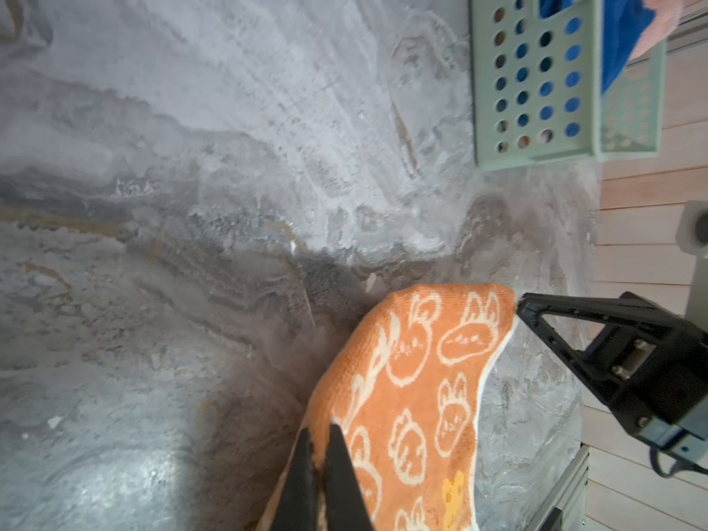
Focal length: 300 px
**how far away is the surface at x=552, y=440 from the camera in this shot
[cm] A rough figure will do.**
50 centimetres

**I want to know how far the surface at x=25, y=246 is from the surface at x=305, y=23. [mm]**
152 millimetres

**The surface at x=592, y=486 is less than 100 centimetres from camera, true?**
Yes

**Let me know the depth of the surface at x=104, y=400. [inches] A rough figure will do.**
4 inches

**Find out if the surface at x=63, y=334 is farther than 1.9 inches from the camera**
Yes

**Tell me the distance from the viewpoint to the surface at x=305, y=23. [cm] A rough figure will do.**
15 centimetres

